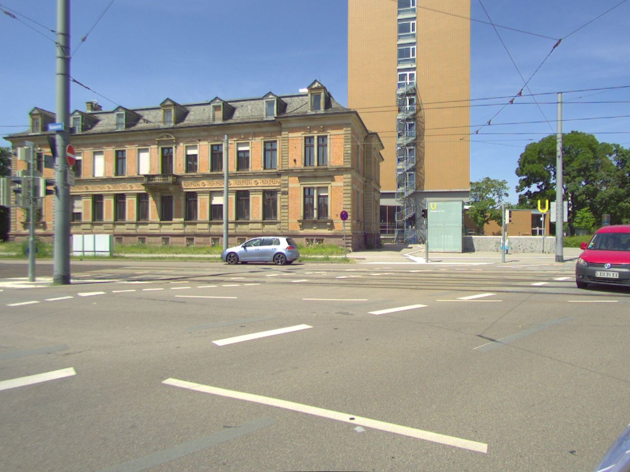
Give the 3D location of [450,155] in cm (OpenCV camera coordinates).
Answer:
(1940, -1113, 5538)

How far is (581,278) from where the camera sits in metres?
10.8

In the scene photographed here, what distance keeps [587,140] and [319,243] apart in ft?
198

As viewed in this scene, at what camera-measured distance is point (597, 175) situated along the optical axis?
210 feet

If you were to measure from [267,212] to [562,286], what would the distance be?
3222 centimetres

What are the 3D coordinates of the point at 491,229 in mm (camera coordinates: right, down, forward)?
(26553, -1007, 57889)

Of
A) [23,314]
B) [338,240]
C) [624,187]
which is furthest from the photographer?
[624,187]

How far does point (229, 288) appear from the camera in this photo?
423 inches

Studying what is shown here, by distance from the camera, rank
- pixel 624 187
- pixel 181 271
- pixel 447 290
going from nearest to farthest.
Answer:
pixel 447 290 < pixel 181 271 < pixel 624 187

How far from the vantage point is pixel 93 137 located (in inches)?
1531

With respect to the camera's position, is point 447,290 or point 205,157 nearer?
point 447,290

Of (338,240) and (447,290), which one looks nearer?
(447,290)

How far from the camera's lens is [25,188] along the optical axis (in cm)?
1193

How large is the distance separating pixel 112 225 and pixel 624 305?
4031cm

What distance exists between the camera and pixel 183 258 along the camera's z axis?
993 inches

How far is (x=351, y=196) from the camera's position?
3116 centimetres

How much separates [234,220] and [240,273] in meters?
20.1

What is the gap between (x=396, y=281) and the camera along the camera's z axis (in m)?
12.2

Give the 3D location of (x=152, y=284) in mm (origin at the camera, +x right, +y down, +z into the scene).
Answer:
(-4851, 1402, 11852)

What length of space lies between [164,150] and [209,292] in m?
31.3

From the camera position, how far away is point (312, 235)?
31967 mm

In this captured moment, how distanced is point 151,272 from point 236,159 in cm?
2075

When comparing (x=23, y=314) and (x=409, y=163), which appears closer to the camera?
(x=23, y=314)
